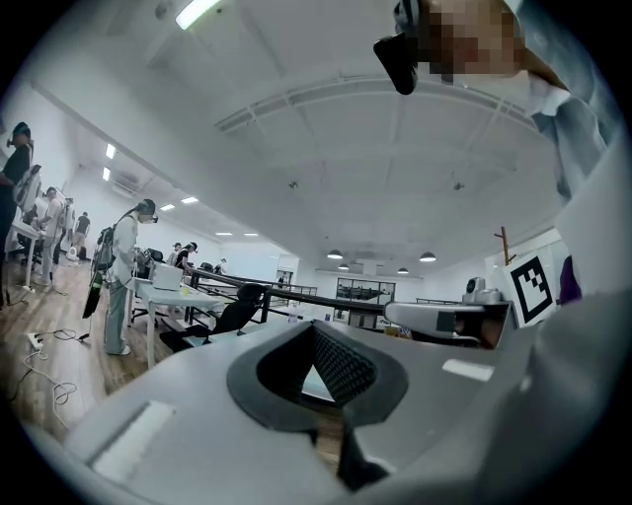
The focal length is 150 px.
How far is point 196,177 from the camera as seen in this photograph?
6.192 feet

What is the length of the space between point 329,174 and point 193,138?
275.8 cm

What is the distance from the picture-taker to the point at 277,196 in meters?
3.82

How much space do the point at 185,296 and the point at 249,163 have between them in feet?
9.11

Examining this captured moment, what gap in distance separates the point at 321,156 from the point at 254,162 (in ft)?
4.77

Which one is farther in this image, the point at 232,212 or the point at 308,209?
the point at 308,209

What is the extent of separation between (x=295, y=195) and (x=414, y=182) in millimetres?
3185

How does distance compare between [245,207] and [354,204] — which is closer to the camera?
[245,207]

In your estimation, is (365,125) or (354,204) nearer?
(365,125)

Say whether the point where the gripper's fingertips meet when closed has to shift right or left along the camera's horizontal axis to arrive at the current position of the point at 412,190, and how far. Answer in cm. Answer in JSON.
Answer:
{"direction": "right", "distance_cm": 241.9}

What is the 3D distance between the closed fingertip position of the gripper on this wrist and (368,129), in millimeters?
2900

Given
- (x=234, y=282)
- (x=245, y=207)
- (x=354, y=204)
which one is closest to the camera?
(x=234, y=282)

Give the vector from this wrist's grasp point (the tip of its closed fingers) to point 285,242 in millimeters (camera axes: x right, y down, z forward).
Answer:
(-844, -292, 4521)

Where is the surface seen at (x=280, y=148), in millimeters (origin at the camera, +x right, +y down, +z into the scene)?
(-627, -2030, 2606)

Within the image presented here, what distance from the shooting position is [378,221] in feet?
15.60

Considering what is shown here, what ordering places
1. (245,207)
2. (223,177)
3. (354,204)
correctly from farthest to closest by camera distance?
(354,204) > (245,207) > (223,177)

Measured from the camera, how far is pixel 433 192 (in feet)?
9.53

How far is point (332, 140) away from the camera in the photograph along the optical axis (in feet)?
7.61

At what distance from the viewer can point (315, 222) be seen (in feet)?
18.48

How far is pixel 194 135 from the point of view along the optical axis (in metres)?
1.60

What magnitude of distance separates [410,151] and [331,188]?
2.04m

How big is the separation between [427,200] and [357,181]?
1.95 meters

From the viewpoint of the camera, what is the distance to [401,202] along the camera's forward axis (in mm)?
3614

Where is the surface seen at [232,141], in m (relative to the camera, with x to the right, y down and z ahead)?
(-1.510, -2.055, 2.249)

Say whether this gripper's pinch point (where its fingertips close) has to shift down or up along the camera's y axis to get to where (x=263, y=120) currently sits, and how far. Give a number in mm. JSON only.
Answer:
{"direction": "up", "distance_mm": 2246}

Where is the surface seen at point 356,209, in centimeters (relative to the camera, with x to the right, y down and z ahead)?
(137.0, -123.8, 438.5)

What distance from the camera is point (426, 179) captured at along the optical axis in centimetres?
261.1
